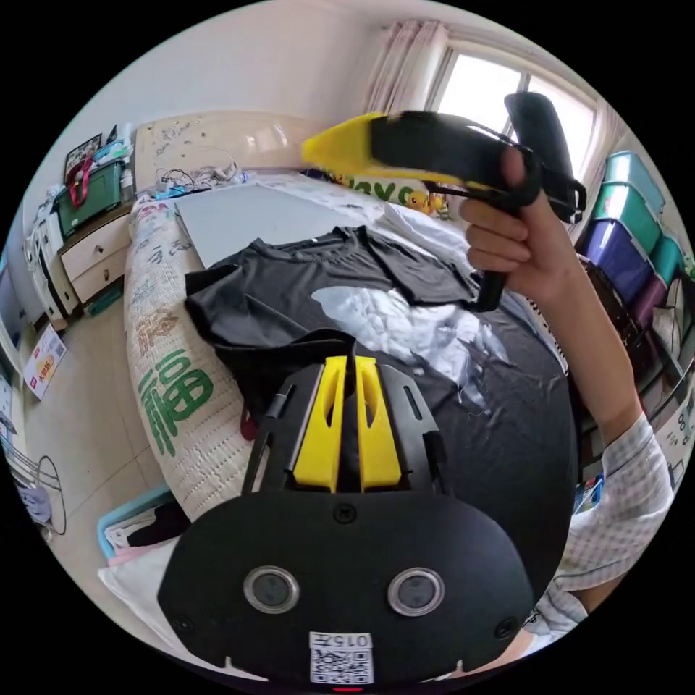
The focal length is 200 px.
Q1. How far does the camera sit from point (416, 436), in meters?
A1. I'd estimate 0.072 meters.

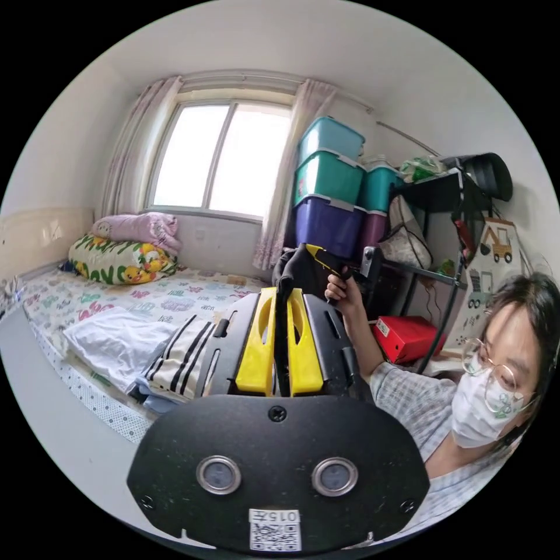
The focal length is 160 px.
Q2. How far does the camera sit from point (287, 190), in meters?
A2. I'd estimate 1.327 meters.

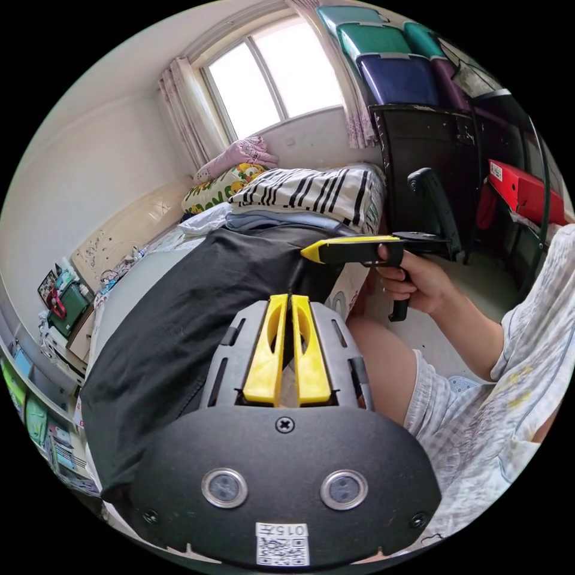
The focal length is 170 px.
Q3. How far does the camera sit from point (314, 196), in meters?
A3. I'd estimate 0.375 meters.

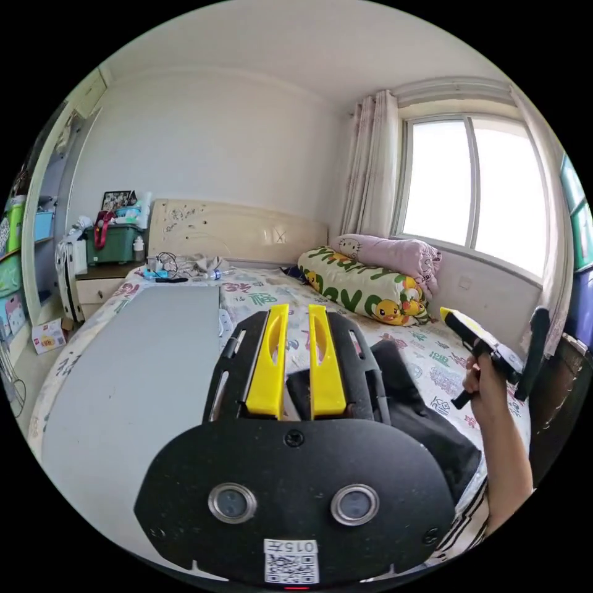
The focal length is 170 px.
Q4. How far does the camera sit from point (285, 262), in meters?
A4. I'd estimate 2.098 meters.

